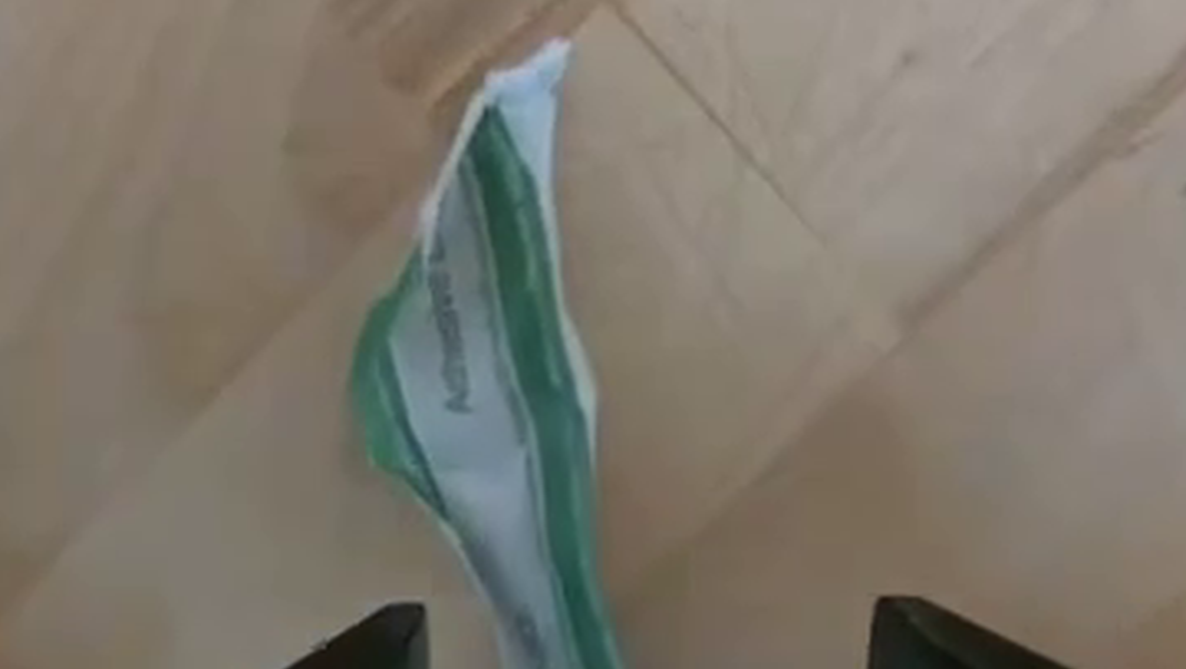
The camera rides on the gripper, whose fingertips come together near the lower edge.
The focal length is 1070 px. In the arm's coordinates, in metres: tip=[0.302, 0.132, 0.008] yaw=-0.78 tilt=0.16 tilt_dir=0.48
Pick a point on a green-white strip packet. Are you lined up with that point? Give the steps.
Green-white strip packet: at (476, 383)
Where the gripper would land: (639, 617)
Offset right in the image ≈ -0.017 m
Offset up in the image ≈ 0.026 m
Image right, in the arm's axes = (cos(yaw), sin(yaw)) = (cos(-0.78), sin(-0.78)) = (0.711, -0.703)
Image up, in the arm's axes = (-sin(yaw), cos(yaw)) = (0.703, 0.711)
Move = offset right × image right + offset up × image up = -0.017 × (0.711, -0.703) + 0.026 × (0.703, 0.711) = (0.006, 0.030) m
New position = tip + move = (0.302, 0.132) + (0.006, 0.030) = (0.308, 0.162) m
Length of the move = √(0.006² + 0.030²) = 0.031 m
Lined up (within 0.02 m)? 0.031 ≥ 0.02, so no
